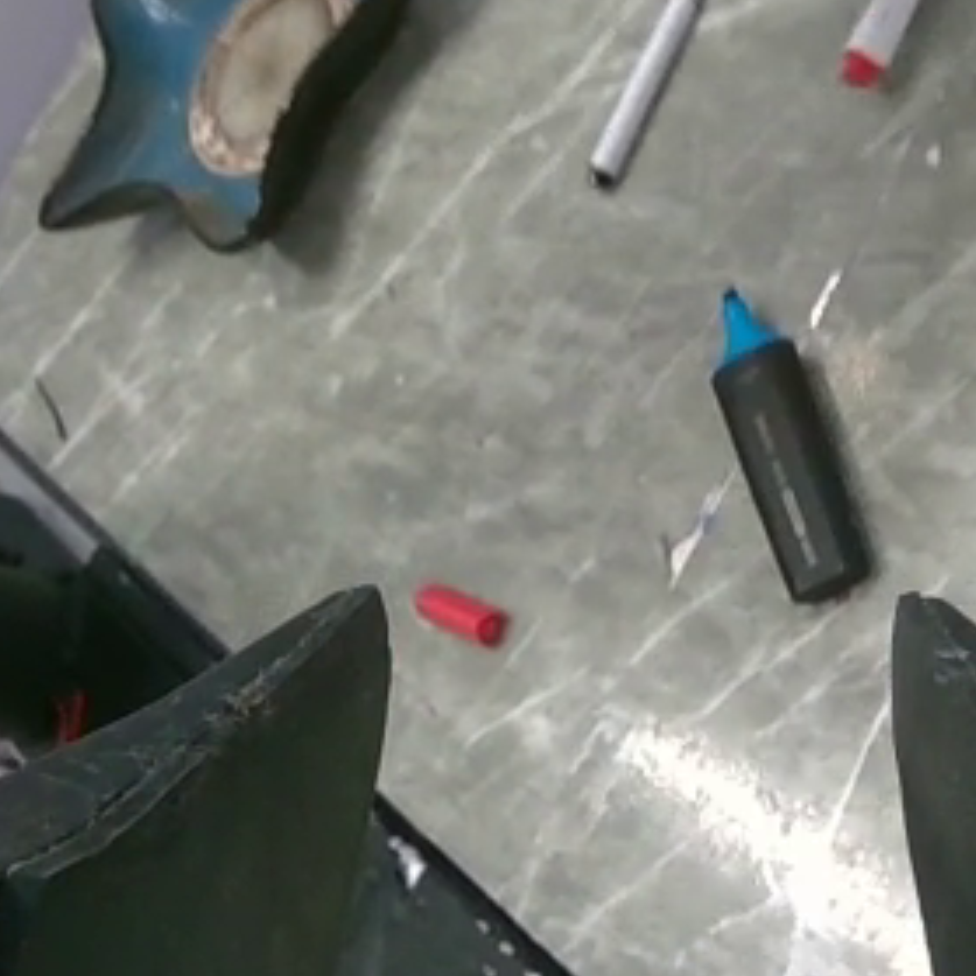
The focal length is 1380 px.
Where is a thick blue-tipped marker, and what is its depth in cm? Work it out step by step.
Location: (767, 393)
Endpoints: (740, 458), (830, 428)
Size in the image = sqrt((830 - 740)**2 + (458 - 428)**2) = 95 px
Actual size ~ 2.6 cm
Depth = focal length * actual size / size in the image = 1380 * 2.6 / 95 = 37.8 cm
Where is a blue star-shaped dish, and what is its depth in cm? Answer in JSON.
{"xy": [239, 29], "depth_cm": 61.3}
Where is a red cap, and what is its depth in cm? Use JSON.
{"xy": [449, 606], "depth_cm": 44.0}
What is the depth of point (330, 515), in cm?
49.8
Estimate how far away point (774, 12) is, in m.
0.452
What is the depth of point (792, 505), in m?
0.376
